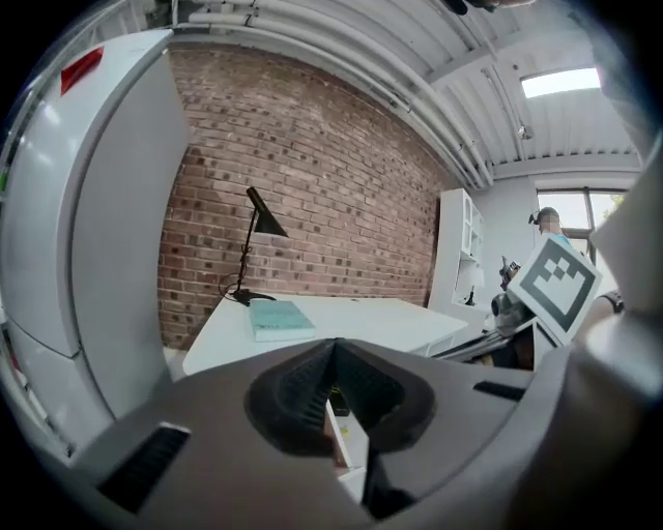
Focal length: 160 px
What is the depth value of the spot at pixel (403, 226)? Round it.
49 inches
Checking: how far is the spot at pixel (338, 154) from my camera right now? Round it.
35 inches
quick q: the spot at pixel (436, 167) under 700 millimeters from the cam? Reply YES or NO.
NO
